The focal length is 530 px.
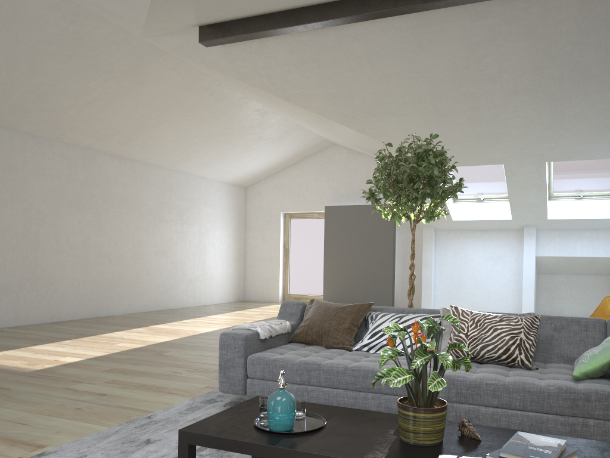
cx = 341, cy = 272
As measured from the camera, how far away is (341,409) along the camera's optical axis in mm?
2443

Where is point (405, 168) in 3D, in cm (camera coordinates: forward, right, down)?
(385, 47, -76)

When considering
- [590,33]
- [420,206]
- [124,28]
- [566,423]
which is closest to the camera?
[566,423]

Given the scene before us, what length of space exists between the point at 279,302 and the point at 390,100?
6.85 m

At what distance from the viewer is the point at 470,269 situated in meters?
10.1

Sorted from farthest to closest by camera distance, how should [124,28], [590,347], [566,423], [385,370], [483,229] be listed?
[483,229]
[124,28]
[590,347]
[566,423]
[385,370]

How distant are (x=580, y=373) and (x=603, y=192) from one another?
23.1 feet

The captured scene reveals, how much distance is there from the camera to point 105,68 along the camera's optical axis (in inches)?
268

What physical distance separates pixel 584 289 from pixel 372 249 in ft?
14.0

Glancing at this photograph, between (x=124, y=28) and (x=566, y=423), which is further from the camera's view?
(x=124, y=28)

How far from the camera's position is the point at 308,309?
13.2ft

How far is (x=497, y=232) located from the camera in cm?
987

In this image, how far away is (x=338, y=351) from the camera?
11.6ft

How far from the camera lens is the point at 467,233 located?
10083mm

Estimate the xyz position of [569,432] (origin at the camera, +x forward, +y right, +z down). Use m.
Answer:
(2.64, 1.14, 0.79)

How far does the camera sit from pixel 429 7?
5108mm

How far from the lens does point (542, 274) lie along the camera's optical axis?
10371 mm

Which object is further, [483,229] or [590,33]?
[483,229]

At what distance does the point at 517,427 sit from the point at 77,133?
308 inches

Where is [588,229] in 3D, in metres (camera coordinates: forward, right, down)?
(9.28, 4.33, -0.76)

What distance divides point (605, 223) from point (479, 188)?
218 cm

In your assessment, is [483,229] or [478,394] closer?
[478,394]

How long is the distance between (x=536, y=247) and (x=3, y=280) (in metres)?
8.57
